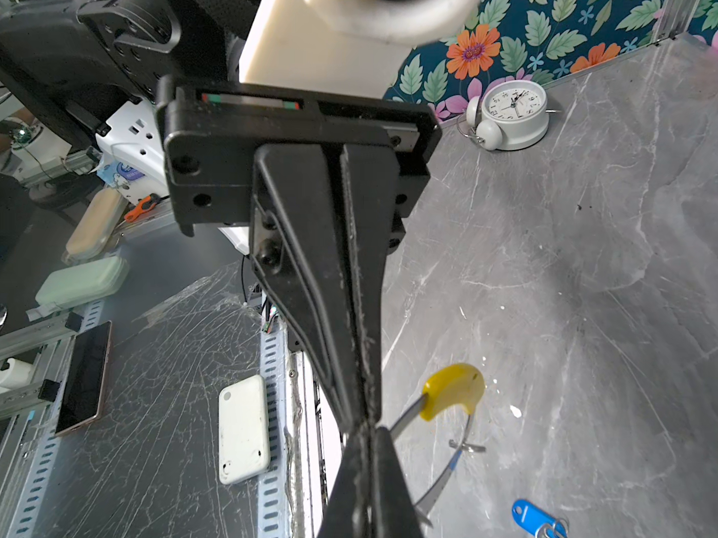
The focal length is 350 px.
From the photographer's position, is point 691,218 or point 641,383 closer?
point 641,383

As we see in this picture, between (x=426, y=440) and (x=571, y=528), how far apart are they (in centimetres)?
15.0

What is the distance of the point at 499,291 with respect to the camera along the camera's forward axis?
0.47 meters

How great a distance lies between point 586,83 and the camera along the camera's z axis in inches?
23.86

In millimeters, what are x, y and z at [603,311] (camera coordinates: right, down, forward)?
(299, 48, 418)

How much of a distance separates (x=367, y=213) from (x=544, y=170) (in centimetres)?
54.2

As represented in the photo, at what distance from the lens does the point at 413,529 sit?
0.210ft

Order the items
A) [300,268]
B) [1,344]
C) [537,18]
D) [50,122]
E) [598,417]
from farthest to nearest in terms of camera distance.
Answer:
[1,344], [537,18], [598,417], [50,122], [300,268]

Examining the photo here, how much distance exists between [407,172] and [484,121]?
498 mm

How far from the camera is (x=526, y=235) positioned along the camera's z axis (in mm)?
496

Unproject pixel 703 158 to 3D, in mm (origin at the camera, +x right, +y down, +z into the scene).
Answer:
(491, -148, 471)

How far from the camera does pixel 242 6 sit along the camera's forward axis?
14.3cm

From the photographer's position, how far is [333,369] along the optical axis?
0.10 m

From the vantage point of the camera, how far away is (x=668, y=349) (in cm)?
37.9

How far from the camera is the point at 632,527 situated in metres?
0.33

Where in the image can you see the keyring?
[453, 390]

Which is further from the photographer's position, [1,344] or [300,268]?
[1,344]

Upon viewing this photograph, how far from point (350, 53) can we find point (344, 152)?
0.03 metres
